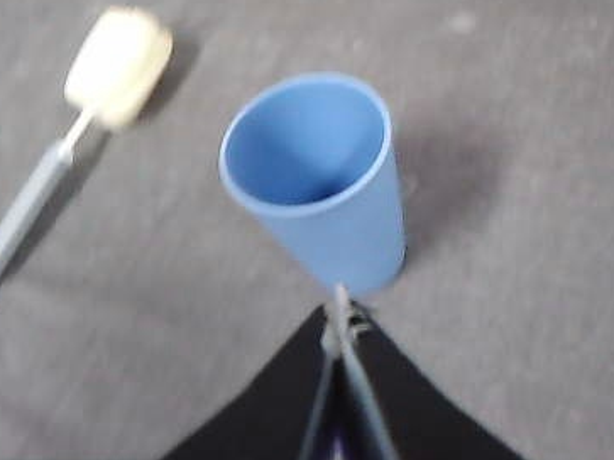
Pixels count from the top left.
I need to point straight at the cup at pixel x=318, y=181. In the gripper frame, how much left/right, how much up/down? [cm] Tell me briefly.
Shift 1.1 cm to the left and 8.1 cm down.
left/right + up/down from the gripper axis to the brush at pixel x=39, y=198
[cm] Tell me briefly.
It's 20.0 cm to the left and 12.7 cm down.
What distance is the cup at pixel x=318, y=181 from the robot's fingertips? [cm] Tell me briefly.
28.4 cm from the fingertips.
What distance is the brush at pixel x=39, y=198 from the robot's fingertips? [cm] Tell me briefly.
42.8 cm from the fingertips.
